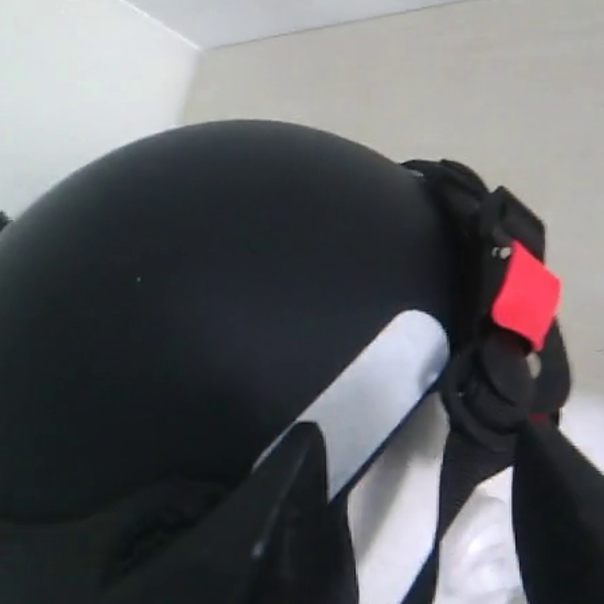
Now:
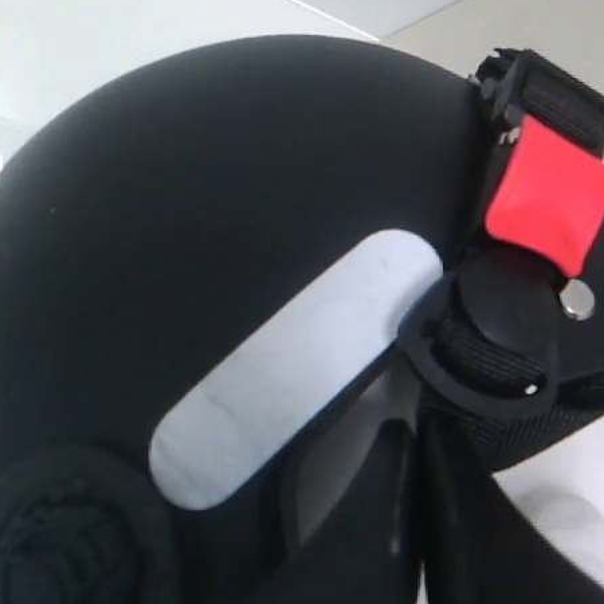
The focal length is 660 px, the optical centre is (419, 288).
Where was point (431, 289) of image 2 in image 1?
[447, 364]
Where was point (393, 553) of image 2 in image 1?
on the gripper
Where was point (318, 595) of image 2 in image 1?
on the gripper
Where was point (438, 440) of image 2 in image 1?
on the gripper
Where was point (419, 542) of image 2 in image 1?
on the gripper
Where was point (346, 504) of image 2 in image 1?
on the gripper
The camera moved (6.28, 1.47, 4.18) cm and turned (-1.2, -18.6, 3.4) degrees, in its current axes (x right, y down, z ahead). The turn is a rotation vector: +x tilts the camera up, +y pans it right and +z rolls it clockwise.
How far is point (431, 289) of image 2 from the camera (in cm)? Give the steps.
Match in image 1: (447, 364)
Lens distortion: small
Without the rotation = (447, 364) rotated by (1.2, 18.6, -3.4) degrees = (677, 346)
Disparity in x = 677 - 431 = 246 px
Pixels from centre = 677 - 419 = 258 px
Depth = (focal length · move right - pixels from centre · move ahead) / disparity = (660 · 6.28 - 258 · 4.18) / 246 = (4144.8 - 1078.44) / 246 = 3066.36 / 246 = 12.5 cm
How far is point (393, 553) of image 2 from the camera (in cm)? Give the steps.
Match in image 1: it moves with the camera, so can't triangulate
Depth ≈ 7.5 cm
